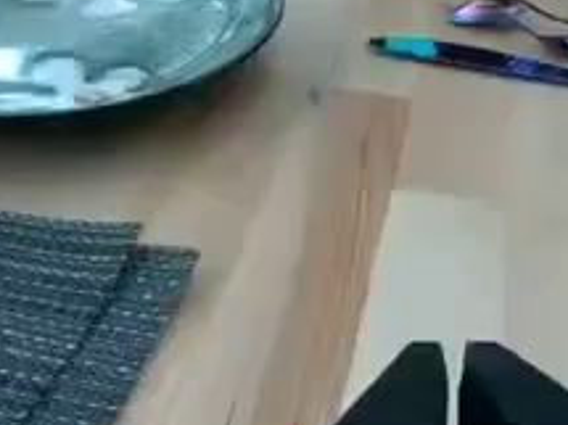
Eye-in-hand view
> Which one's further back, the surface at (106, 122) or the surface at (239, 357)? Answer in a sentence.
That would be the surface at (106, 122).
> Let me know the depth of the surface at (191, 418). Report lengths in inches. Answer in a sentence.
The depth is 9.7 inches.
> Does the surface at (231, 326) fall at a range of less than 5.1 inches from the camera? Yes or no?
no
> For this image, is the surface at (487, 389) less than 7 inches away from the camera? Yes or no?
yes
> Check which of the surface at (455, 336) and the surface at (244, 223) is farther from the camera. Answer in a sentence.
The surface at (244, 223) is further away.
